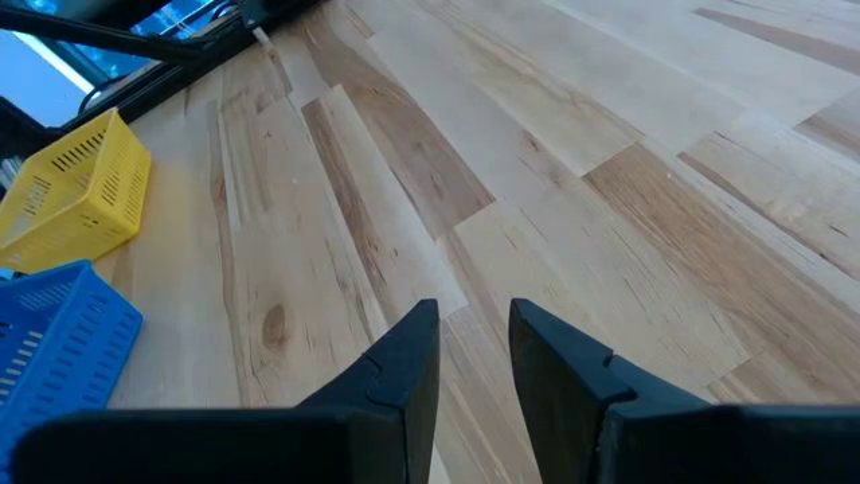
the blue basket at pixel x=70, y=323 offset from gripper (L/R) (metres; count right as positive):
-0.232
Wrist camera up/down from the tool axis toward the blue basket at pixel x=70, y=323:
down
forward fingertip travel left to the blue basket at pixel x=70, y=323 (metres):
0.131
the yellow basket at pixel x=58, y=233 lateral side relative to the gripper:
left
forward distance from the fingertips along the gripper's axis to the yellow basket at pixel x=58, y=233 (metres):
0.224
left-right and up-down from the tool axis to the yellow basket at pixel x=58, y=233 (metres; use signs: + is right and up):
(-0.308, -0.057)
